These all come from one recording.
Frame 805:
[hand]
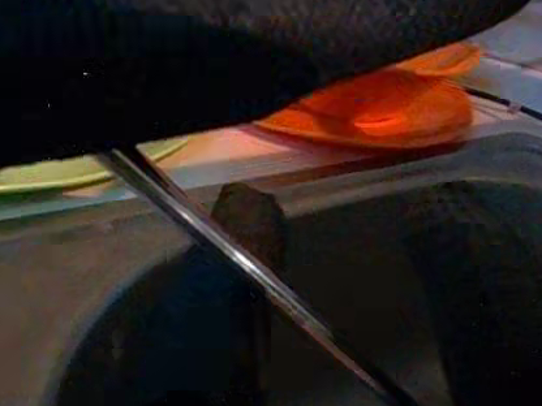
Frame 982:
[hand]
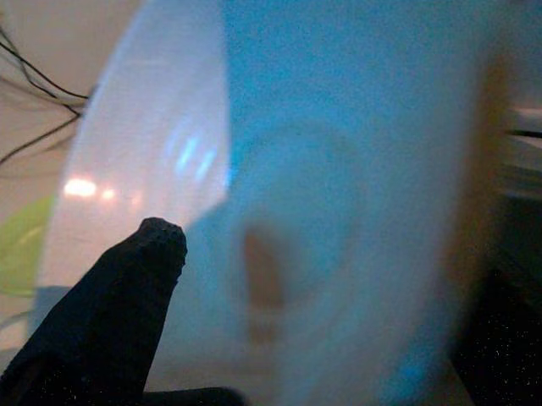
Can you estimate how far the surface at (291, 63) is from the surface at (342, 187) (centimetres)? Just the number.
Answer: 5.1
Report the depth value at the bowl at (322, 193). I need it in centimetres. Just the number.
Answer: 13.0
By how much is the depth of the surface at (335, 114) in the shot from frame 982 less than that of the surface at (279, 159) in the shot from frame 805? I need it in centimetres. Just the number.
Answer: 21.8
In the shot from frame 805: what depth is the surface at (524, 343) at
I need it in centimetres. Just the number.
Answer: 6.2
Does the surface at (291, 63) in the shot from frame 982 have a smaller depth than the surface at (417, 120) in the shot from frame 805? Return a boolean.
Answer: True
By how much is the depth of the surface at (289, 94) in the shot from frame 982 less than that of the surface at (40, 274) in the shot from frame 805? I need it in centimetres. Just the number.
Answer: 9.1
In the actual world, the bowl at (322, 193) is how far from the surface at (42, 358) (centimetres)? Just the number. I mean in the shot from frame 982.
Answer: 9.8
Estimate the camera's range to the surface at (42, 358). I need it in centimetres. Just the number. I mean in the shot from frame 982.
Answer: 5.7
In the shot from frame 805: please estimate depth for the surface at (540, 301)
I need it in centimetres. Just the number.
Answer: 6.7
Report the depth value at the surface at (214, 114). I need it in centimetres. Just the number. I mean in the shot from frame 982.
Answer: 16.0
